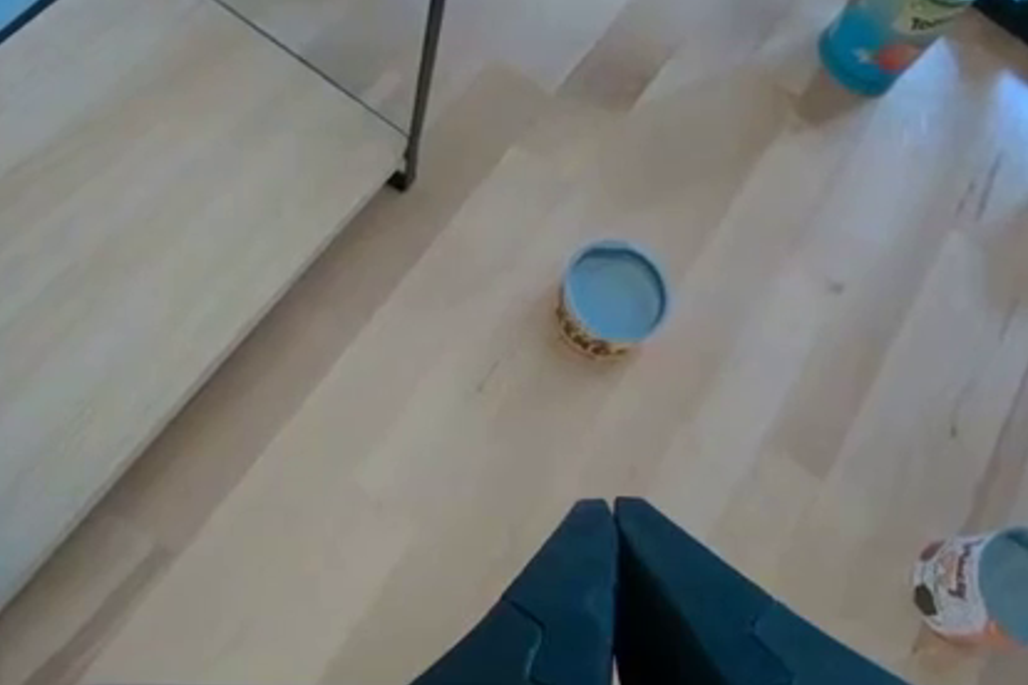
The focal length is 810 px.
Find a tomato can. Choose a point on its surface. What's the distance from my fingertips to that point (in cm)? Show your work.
Where the fingertips would meet: at (602, 535), depth: about 11.0 cm
Tomato can: at (994, 577), depth: about 44.5 cm
Forward = object depth - fingertip depth = 44.5 - 11.0 = 33.5 cm
Right of the fingertips: about 25.0 cm
Down from the fingertips: about 8.3 cm
Straight-line distance = sqrt(forward^2 + right^2 + down^2) = sqrt(33.5^2 + 25.0^2 + 8.3^2) = 42.6 cm
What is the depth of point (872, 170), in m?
0.577
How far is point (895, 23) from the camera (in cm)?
53.7
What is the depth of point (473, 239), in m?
0.494
